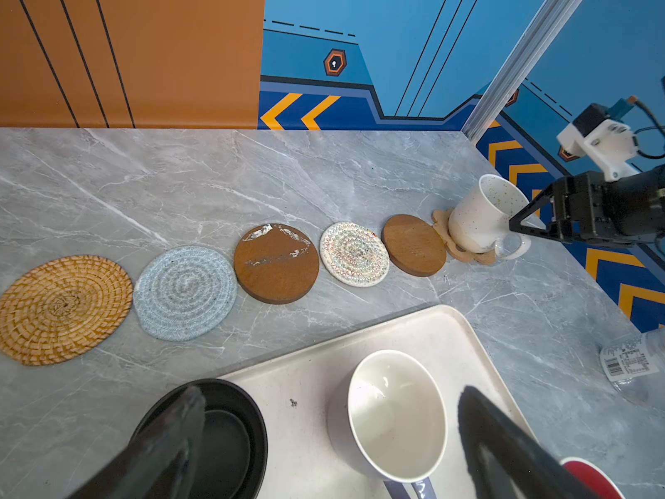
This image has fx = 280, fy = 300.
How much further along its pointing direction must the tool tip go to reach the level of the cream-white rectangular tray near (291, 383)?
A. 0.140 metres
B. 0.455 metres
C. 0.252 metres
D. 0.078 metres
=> A.
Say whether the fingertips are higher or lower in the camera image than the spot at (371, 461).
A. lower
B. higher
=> B.
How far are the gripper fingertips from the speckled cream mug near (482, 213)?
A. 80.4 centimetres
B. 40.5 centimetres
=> B.
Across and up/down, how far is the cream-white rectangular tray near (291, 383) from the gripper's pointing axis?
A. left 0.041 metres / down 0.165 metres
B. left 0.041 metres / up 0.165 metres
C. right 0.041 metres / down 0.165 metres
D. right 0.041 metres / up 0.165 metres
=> A.
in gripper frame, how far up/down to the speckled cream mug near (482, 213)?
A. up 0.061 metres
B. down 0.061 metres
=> B.
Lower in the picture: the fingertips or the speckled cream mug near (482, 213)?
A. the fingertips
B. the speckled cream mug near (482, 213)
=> A.
